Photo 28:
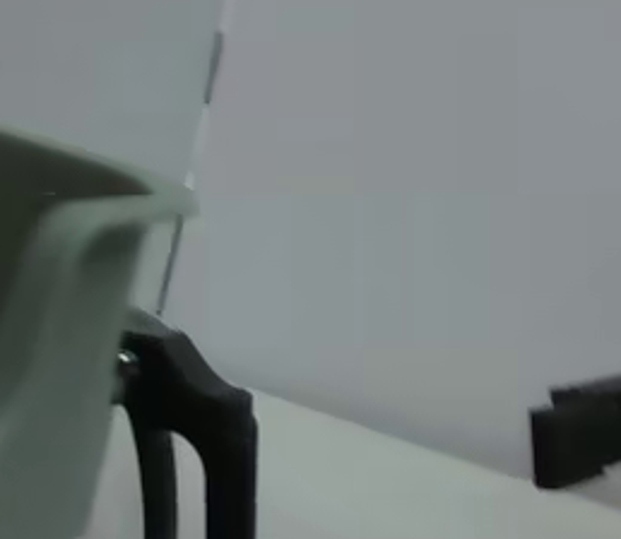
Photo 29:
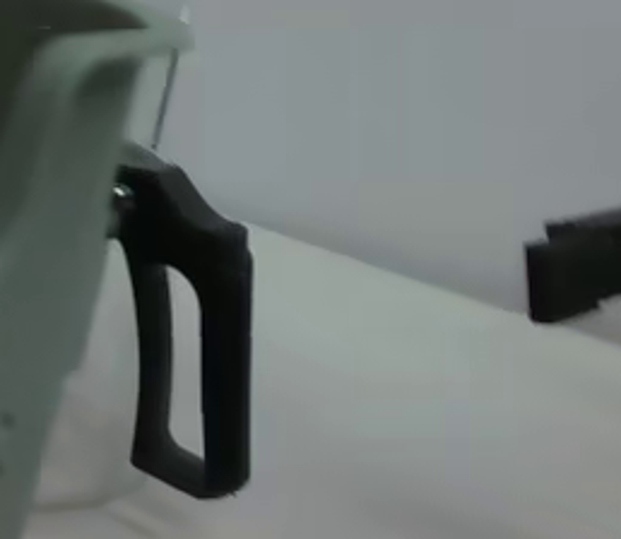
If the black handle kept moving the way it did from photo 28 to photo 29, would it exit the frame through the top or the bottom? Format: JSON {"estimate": "the top"}
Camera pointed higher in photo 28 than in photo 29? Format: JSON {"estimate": "yes"}
